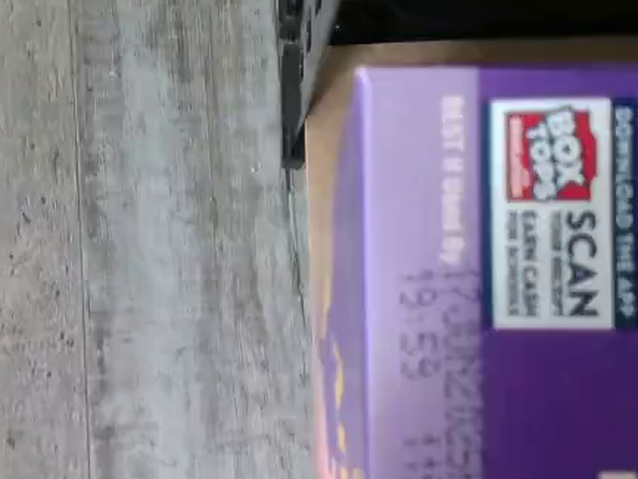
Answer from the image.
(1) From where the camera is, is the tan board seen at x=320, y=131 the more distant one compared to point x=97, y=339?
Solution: No.
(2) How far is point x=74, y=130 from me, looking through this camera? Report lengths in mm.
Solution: 365 millimetres.
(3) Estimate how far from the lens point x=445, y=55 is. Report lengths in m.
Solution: 0.306 metres.
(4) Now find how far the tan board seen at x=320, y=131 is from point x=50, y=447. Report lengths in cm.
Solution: 17.2 centimetres.
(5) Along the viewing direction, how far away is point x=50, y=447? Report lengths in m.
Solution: 0.356 metres.
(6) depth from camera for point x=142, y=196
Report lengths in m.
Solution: 0.366 metres.
